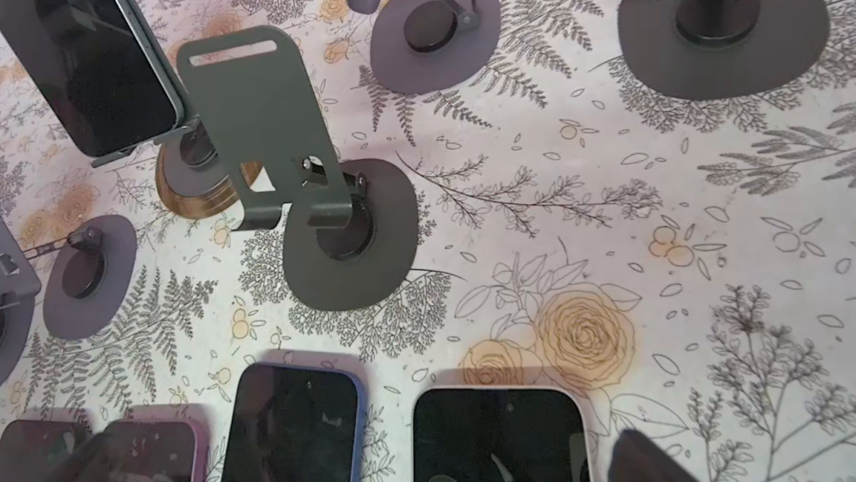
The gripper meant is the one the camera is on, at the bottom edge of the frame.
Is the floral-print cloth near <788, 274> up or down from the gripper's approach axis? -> Down.
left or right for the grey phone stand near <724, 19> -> Right.
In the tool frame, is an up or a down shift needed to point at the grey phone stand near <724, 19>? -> Up.
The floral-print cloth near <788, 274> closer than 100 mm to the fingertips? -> No.
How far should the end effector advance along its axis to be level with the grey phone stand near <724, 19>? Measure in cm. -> 17.6 cm.
